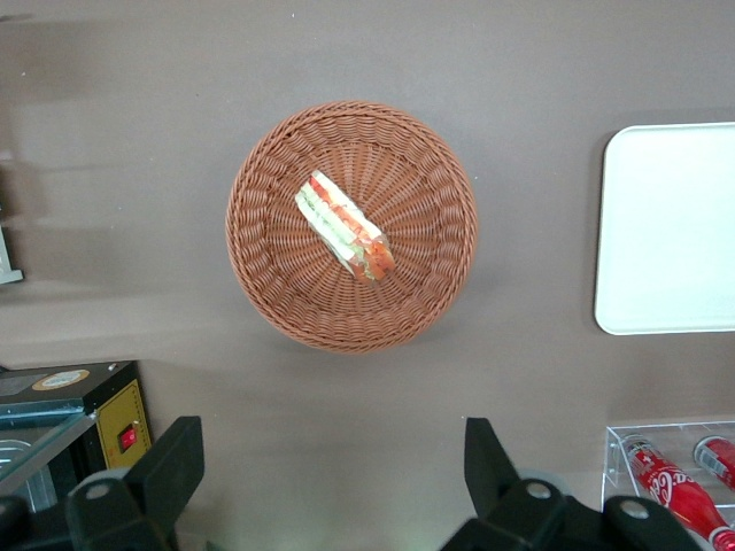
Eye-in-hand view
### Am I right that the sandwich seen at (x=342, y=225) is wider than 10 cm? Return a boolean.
False

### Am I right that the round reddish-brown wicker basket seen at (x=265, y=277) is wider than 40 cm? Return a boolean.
False

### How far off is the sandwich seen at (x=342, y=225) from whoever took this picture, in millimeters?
462 mm

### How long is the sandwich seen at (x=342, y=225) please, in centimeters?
14.1 cm

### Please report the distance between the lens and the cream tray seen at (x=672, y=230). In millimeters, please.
568 mm

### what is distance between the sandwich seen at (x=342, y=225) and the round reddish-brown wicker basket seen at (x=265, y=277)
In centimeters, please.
15.2 cm

